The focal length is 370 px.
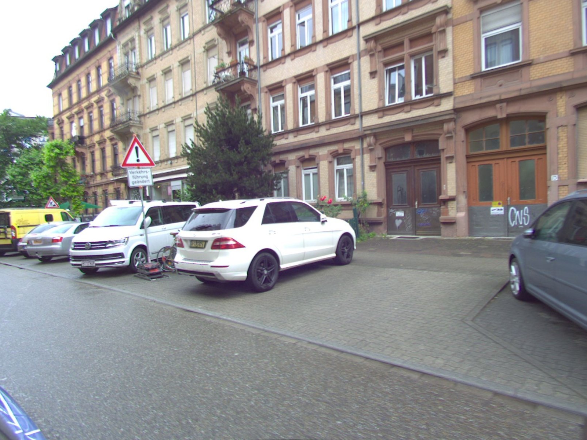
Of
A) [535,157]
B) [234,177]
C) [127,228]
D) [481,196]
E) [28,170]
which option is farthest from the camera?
[28,170]

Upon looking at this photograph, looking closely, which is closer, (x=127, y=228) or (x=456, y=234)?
(x=127, y=228)

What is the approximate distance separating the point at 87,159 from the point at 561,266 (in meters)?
38.6

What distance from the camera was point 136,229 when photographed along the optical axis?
392 inches

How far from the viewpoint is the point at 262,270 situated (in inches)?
272

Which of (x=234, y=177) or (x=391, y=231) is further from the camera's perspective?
(x=234, y=177)

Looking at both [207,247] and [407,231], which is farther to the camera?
[407,231]

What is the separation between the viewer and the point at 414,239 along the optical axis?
1326cm

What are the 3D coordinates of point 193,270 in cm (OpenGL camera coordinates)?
(-184, -90, -676)

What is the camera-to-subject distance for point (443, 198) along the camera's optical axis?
43.1ft

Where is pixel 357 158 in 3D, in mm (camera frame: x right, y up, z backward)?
(2718, 2559, -15587)

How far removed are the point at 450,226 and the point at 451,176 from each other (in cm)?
175

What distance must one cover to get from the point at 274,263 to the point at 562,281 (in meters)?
4.55

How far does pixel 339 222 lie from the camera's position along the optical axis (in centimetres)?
917

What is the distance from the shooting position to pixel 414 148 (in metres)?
14.2

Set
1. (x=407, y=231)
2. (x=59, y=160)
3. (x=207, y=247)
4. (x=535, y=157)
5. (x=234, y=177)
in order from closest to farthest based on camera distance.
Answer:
1. (x=207, y=247)
2. (x=535, y=157)
3. (x=407, y=231)
4. (x=234, y=177)
5. (x=59, y=160)

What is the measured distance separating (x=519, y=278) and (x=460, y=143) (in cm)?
818

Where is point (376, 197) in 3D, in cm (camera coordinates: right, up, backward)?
(342, 91, -1500)

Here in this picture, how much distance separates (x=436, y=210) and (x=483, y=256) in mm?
4738

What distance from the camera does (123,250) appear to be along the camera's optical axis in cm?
952

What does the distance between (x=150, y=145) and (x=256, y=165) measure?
1448cm

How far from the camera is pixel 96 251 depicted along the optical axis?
9351 millimetres

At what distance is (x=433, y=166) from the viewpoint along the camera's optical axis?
1376 centimetres
